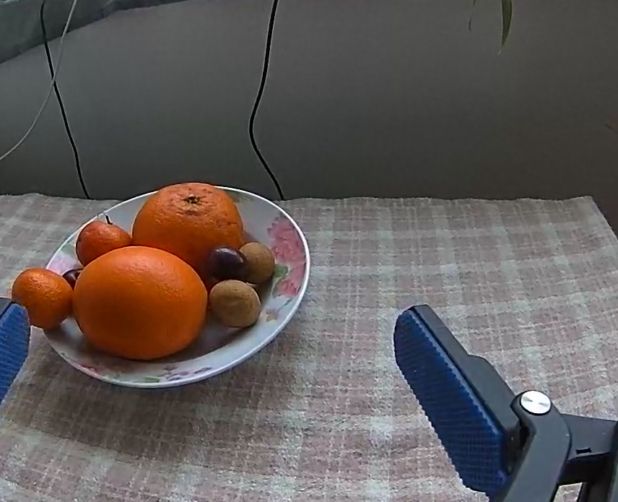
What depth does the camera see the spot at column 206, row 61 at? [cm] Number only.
41.9
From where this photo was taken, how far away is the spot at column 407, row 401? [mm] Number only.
236
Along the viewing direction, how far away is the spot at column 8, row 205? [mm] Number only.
377
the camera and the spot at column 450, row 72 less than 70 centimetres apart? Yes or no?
yes
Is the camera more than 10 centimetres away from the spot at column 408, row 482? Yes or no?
yes
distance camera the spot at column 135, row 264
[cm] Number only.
22.1
